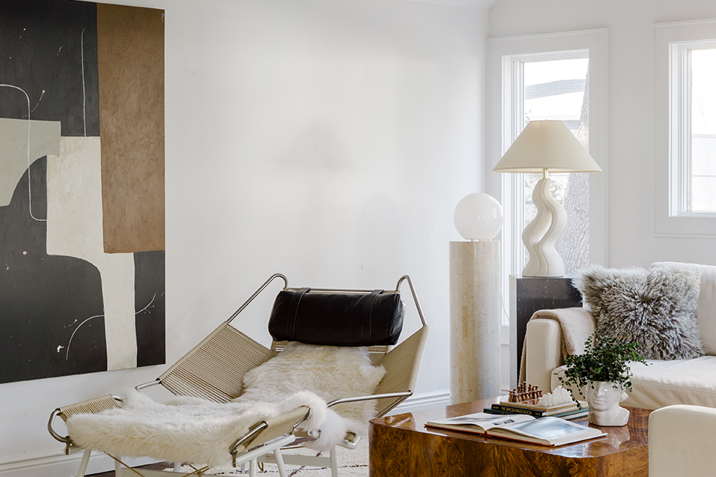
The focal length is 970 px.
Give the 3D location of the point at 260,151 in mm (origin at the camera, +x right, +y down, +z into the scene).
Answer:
(-479, -426, 4768)

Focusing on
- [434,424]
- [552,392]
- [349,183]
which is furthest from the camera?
[349,183]

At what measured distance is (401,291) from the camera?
17.7ft

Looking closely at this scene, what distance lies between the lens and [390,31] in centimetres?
533

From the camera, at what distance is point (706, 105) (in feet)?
17.0

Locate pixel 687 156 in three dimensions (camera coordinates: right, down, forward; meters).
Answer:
(1.76, -0.44, 5.20)

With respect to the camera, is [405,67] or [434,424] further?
[405,67]

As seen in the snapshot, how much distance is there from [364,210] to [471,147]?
0.92 meters

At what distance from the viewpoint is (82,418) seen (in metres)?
2.99

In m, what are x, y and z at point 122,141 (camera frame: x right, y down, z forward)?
(-1.03, -0.42, 4.23)

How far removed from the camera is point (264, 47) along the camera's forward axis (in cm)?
478

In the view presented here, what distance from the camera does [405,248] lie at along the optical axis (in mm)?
5379

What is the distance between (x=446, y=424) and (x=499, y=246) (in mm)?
1723

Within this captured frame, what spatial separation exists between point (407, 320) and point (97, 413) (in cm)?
245

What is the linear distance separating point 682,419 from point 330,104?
10.5ft

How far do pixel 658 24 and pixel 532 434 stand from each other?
296 cm

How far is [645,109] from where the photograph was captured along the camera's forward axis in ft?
17.1

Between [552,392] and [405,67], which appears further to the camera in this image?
[405,67]

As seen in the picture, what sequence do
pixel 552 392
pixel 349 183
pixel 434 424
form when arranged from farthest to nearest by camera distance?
1. pixel 349 183
2. pixel 552 392
3. pixel 434 424

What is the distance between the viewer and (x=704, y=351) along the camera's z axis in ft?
14.3

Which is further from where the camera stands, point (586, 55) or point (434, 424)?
point (586, 55)

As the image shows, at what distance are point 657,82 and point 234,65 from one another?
7.38 ft

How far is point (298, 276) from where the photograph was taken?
4919 mm
